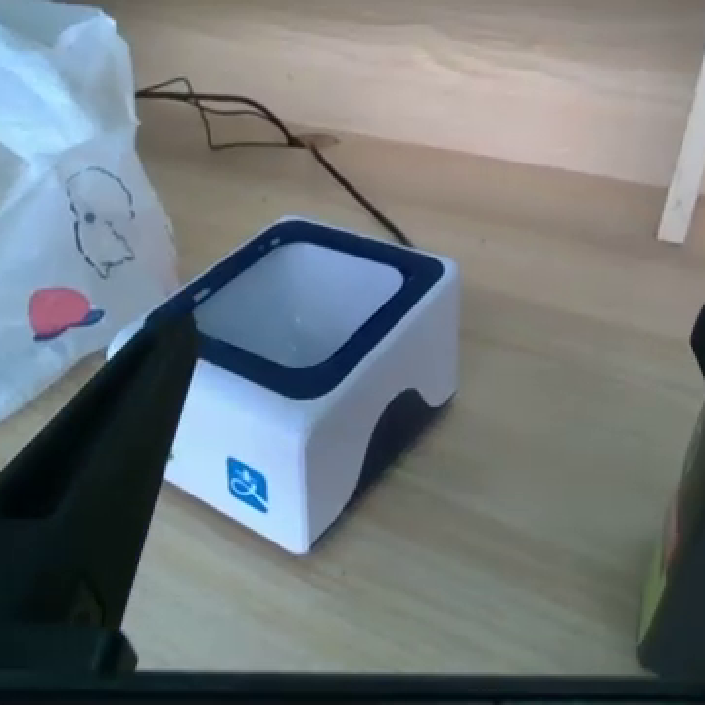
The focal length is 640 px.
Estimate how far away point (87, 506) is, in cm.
7.9
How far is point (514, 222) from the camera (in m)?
0.442
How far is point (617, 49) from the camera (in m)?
0.435
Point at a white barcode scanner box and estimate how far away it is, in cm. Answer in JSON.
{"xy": [324, 304], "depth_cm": 28.2}
